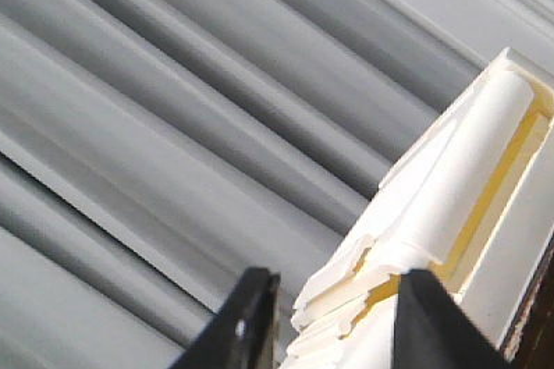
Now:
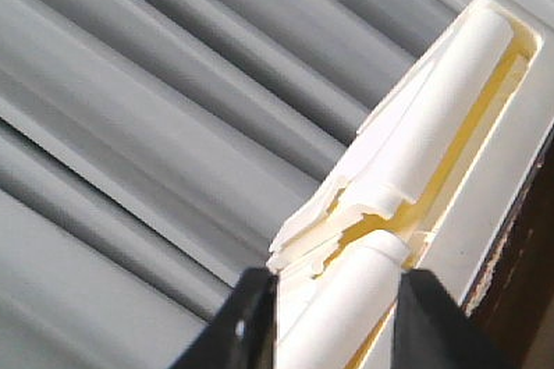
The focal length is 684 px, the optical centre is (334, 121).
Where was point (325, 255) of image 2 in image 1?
[351, 315]
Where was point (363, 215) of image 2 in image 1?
[391, 275]
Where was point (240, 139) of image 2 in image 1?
[260, 192]
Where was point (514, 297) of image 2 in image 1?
[542, 359]
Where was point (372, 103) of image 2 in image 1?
[391, 154]
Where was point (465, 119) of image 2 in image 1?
[489, 179]
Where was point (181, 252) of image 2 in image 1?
[202, 306]
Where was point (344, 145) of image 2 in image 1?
[364, 196]
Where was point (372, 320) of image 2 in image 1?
out of view
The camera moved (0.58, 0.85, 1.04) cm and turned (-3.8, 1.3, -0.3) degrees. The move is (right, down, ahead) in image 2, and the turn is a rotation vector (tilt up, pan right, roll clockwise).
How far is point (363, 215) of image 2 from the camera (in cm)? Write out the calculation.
Same point in image 1: (391, 275)
Lens distortion: small
Corrected for the turn = (391, 275) rotated by (3.8, -1.3, 0.3) degrees = (374, 228)
Shift in y = 228 - 215 = 13 px
Pixels from centre = 228 - 121 = 107 px
Depth = (focal length * move down - pixels from centre * move ahead) / shift = (684 * 0.85 - 107 * 1.04) / 13 = (581.4 - 111.28) / 13 = 470.12 / 13 = 36.2 cm
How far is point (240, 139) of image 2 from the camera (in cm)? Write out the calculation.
Same point in image 1: (260, 192)
Lens distortion: small
Corrected for the turn = (260, 192) rotated by (3.8, -1.3, 0.3) degrees = (244, 146)
Shift in y = 146 - 139 = 7 px, too small to triangulate
Depth by eye ~ 87.8 cm
